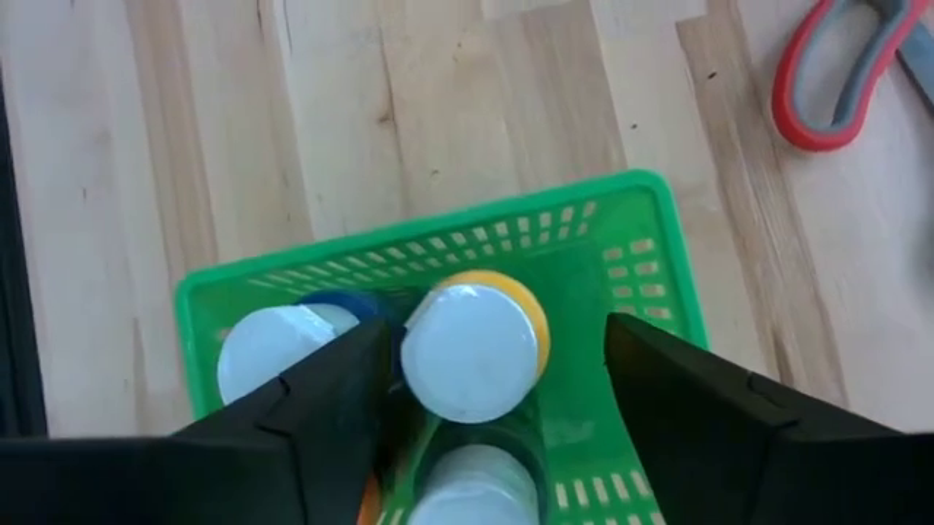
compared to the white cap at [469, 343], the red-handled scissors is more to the right in this shot.
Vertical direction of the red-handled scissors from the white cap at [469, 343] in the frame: up
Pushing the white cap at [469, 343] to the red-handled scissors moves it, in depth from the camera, farther
